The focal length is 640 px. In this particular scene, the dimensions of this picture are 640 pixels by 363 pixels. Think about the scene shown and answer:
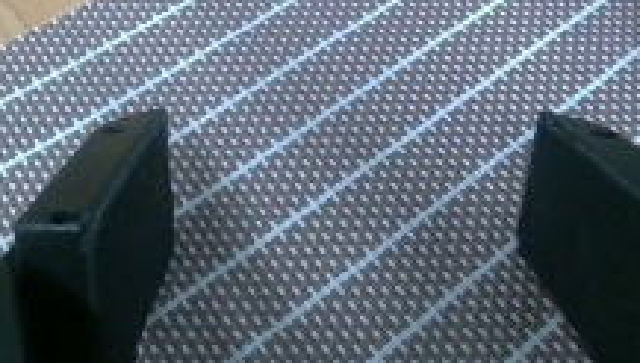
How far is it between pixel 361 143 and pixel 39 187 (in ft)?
0.187

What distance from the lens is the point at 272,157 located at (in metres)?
0.114

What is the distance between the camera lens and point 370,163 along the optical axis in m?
0.114

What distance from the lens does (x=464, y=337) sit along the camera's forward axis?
102mm

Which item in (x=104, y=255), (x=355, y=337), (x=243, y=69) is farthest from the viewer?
(x=243, y=69)

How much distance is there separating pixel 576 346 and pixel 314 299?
1.60 inches

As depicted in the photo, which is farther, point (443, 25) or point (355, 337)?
point (443, 25)

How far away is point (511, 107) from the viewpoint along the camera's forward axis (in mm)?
120

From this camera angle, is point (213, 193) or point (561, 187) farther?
point (213, 193)

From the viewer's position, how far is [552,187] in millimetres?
86

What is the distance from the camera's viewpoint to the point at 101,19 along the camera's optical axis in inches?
4.95

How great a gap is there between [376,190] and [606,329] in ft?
0.147

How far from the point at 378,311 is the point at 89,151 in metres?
0.051

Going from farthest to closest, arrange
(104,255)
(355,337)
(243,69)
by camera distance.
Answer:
1. (243,69)
2. (355,337)
3. (104,255)

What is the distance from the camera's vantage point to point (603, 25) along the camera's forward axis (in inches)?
5.11

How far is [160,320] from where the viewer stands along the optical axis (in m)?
0.101

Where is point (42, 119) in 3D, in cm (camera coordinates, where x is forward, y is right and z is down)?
(11.5, -5.1, -1.1)

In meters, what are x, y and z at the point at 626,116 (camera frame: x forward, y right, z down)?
(0.121, 0.056, -0.012)

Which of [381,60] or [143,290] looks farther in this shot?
[381,60]

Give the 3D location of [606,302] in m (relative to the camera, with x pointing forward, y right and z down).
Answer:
(0.076, 0.033, 0.014)

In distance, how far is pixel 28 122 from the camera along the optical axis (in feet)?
0.377

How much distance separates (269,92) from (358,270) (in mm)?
37

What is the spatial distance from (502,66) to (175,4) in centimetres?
6.6
